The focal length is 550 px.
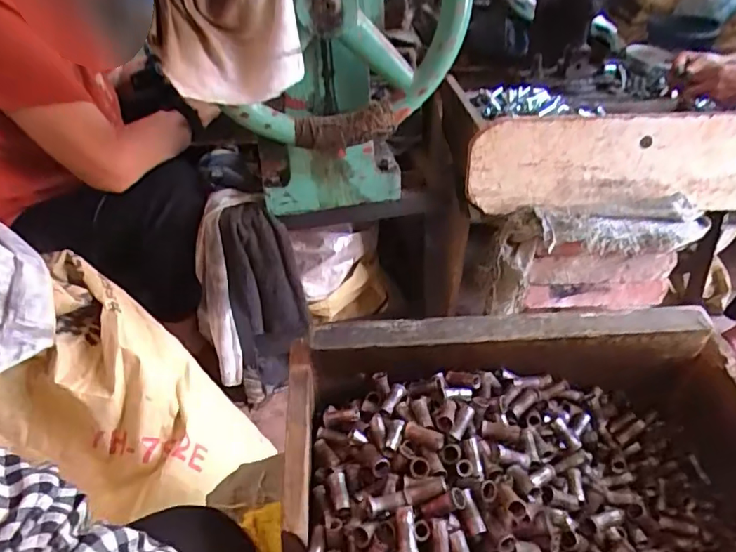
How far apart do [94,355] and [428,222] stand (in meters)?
0.598

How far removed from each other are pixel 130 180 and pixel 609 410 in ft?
2.331

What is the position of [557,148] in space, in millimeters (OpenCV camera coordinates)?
(274, -186, 795)

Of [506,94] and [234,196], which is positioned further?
[506,94]

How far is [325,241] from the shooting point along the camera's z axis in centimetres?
94.8

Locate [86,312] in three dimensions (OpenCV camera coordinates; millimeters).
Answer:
(-351, 45, 673)

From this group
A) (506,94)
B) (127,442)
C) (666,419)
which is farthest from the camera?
(506,94)

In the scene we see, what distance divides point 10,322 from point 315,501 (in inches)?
17.23

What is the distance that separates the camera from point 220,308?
0.889 m

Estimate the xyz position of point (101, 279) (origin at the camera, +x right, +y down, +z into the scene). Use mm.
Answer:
(-338, 4, 682)

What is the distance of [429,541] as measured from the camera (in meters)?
0.315

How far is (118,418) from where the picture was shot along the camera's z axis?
0.628 meters

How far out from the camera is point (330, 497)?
1.138ft

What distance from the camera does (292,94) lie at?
0.692 m

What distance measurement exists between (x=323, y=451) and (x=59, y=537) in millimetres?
166

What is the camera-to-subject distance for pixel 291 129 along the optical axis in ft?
2.277

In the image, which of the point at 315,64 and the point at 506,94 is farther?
the point at 506,94

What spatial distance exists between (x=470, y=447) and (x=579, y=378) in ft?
0.440

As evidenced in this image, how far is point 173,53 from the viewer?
0.620m

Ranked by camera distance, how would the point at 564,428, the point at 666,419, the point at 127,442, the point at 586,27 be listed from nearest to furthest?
the point at 564,428
the point at 666,419
the point at 127,442
the point at 586,27

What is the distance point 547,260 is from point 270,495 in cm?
56.7

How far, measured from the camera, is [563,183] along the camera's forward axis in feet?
2.688

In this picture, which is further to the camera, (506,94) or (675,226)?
(506,94)
